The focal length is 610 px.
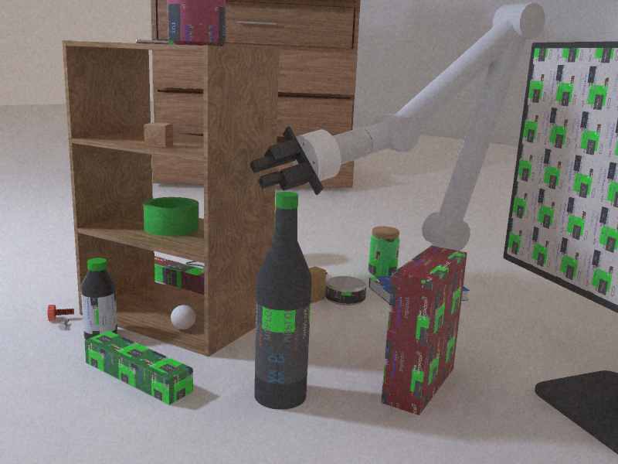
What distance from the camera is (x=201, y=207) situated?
197.2 cm

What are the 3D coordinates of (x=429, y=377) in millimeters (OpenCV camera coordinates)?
(171, 207, 868)

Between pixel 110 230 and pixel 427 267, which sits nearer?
pixel 427 267

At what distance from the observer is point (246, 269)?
1.05m

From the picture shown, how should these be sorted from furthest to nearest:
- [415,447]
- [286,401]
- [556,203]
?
[556,203]
[286,401]
[415,447]

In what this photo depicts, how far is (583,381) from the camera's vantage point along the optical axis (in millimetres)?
952

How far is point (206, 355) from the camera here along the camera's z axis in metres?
1.00

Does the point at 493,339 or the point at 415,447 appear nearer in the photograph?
the point at 415,447

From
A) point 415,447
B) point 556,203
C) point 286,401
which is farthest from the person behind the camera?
point 556,203

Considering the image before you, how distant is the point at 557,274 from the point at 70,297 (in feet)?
2.97

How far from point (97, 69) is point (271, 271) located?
0.53 meters

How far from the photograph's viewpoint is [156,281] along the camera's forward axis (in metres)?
1.32

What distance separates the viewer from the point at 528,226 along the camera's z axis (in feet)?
3.40

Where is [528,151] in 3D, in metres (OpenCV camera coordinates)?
(0.368, -0.136, 1.025)

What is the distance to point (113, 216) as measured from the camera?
1159mm

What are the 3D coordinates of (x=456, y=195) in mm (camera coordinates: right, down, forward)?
(264, -66, 1093)

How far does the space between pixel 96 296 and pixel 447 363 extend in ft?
1.90

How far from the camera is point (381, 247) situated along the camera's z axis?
4.523ft

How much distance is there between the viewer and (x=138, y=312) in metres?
1.14

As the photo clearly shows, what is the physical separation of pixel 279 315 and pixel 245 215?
25.6 centimetres

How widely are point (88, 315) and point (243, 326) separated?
0.26 metres

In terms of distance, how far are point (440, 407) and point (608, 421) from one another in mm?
228
